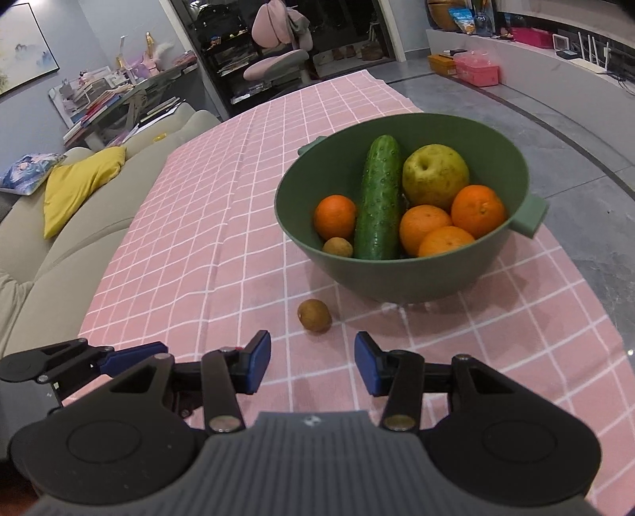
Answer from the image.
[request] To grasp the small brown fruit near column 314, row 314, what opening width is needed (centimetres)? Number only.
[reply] 2.4
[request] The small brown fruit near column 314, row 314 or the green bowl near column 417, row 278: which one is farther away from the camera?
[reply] small brown fruit
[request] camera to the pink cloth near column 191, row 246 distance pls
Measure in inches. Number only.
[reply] 15.0
